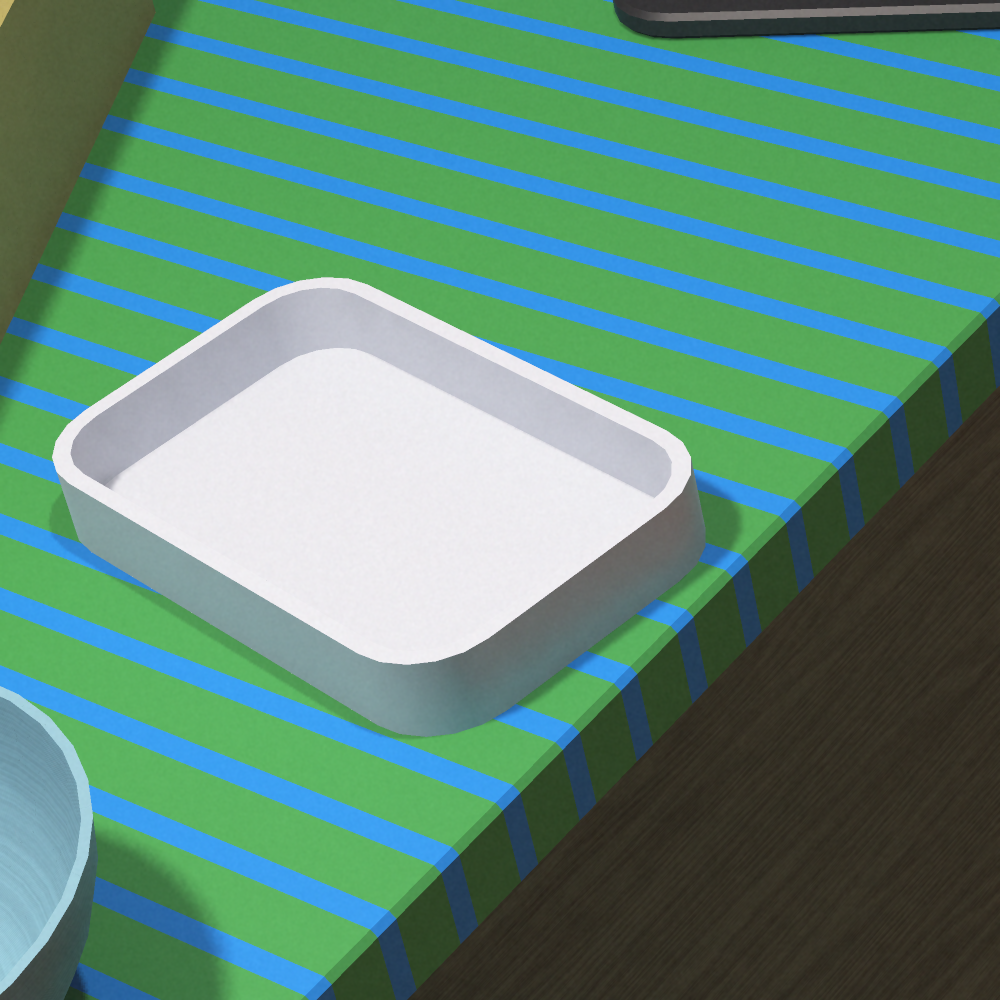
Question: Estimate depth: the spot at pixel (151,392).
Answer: 1169 mm

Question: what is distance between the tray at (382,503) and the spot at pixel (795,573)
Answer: 123 mm

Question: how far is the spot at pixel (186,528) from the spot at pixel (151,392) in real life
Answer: 50 mm

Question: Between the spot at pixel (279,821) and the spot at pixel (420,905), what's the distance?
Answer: 52 mm

